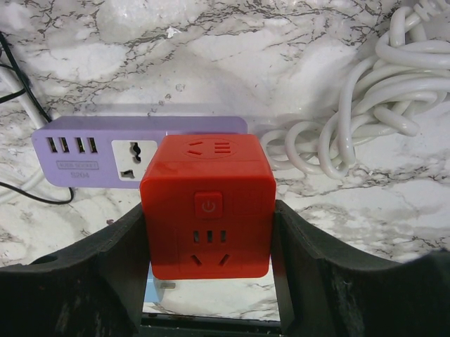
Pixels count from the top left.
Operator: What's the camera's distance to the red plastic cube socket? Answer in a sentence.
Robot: The camera sees the red plastic cube socket at a depth of 0.115 meters.
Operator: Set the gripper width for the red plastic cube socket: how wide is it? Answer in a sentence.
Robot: Side to side, the width of the red plastic cube socket is about 0.057 meters.
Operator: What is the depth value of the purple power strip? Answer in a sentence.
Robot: From the viewpoint of this photo, the purple power strip is 0.205 meters away.
